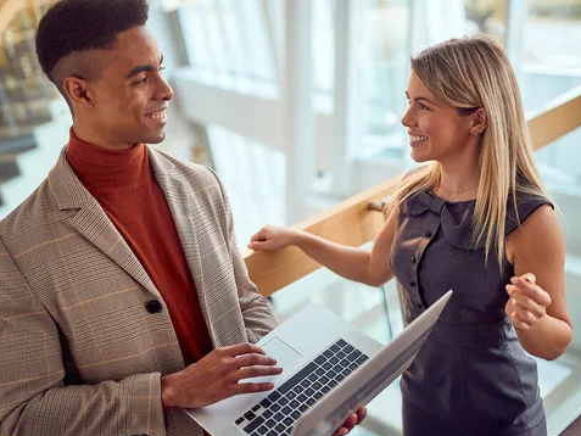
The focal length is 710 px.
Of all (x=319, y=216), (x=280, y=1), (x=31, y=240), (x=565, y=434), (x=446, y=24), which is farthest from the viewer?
(x=280, y=1)

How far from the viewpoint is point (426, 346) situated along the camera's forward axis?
176 cm

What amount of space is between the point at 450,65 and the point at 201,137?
25.8 feet

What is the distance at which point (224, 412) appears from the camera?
133cm

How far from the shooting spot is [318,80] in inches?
276

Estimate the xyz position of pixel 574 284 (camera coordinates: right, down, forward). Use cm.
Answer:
(114, 27, 284)

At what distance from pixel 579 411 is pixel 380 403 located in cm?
104

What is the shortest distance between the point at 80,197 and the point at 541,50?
440 cm

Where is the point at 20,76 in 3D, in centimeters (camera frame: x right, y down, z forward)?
(-252, -132, 671)

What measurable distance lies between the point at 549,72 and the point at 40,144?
4.50 m

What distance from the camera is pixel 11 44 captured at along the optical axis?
257 inches

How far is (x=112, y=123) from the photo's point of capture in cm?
132

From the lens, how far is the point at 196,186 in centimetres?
152

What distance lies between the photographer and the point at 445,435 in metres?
1.75

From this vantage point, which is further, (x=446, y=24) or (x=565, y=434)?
(x=446, y=24)

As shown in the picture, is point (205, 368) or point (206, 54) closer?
point (205, 368)

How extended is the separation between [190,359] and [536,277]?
0.76m

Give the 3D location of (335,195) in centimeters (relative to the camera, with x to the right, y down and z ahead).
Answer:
(41, -21, 650)

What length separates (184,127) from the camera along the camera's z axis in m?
9.14

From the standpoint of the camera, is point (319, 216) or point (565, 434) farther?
point (565, 434)

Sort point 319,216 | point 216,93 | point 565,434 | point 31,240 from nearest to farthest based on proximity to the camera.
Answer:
point 31,240
point 319,216
point 565,434
point 216,93

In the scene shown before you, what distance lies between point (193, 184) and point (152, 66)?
285 mm

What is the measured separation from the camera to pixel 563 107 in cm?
263
